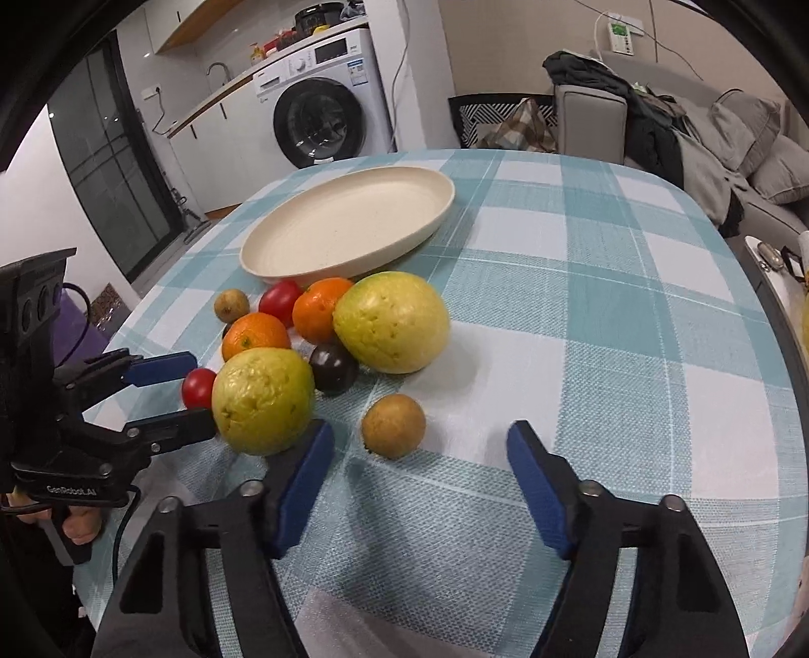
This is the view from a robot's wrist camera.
### If this photo were rotated 180 degrees, would the yellow-green guava at (263,400) end up to the right or left of the small brown fruit at (393,425)?
right

### Drawing a vertical divider line midway between the yellow-green guava at (263,400) and the small brown fruit at (393,425), which side of it is the small brown fruit at (393,425) on, left or right?
right

